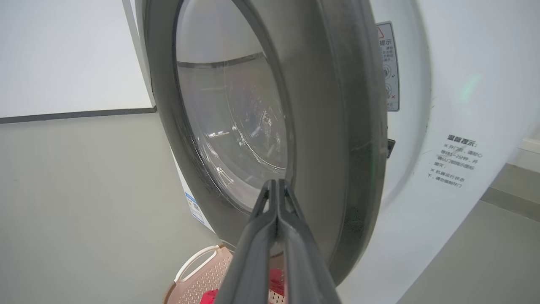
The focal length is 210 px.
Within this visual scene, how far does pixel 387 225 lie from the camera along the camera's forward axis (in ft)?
0.933

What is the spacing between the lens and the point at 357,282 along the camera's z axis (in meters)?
0.370

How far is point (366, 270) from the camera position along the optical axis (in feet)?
1.137
